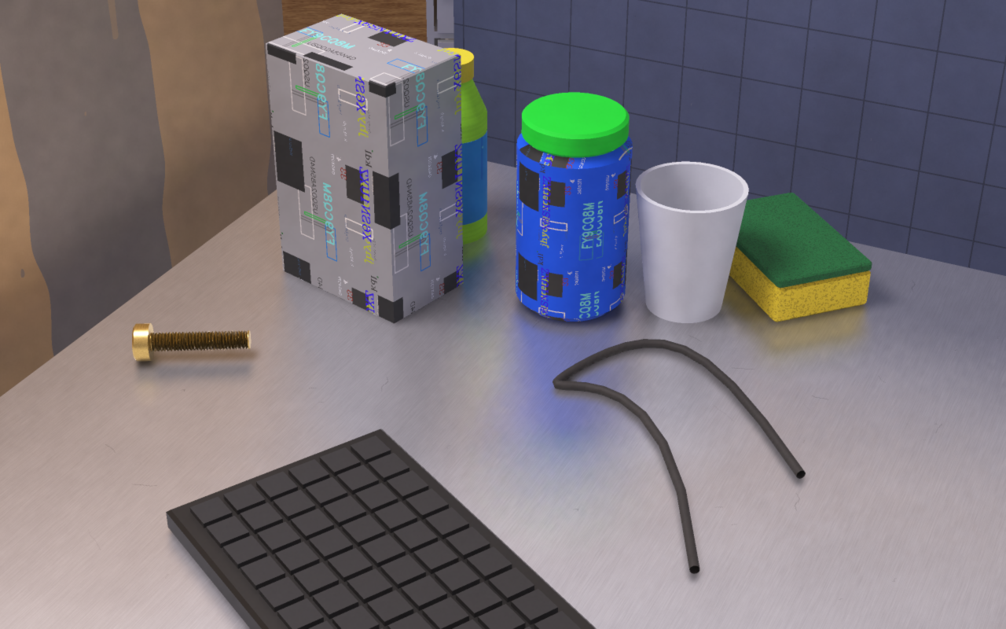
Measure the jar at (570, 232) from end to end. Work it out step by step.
Real span ≈ 14.1 cm
Endpoints: (567, 321), (577, 93)
Span in the image = √((577 − 567)² + (321 − 93)²) = 228 px
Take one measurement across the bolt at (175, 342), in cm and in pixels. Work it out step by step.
Real span ≈ 6.9 cm
Endpoints: (132, 342), (250, 342)
Span in the image = 250 − 132 = 118 px
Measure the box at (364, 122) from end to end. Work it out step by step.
Real span ≈ 18.0 cm
Endpoints: (363, 21), (366, 309)
Span in the image = √((366 − 363)² + (309 − 21)²) = 288 px
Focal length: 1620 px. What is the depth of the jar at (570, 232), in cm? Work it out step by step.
Distance from the camera = focal length × real span / span in the image = 1620 × 14.1 / 228 = 100.2 cm
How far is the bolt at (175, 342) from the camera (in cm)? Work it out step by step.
Distance from the camera = focal length × real span / span in the image = 1620 × 6.9 / 118 = 94.7 cm
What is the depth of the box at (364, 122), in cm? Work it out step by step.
Distance from the camera = focal length × real span / span in the image = 1620 × 18.0 / 288 = 101.2 cm
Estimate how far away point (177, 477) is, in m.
0.880
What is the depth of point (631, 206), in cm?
115.1
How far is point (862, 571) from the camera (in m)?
0.816
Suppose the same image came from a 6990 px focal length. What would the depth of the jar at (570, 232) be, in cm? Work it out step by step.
Distance from the camera = focal length × real span / span in the image = 6990 × 14.1 / 228 = 432.3 cm
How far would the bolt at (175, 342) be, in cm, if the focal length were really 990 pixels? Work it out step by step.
Distance from the camera = focal length × real span / span in the image = 990 × 6.9 / 118 = 57.9 cm
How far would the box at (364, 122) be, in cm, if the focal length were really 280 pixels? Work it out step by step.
Distance from the camera = focal length × real span / span in the image = 280 × 18.0 / 288 = 17.5 cm
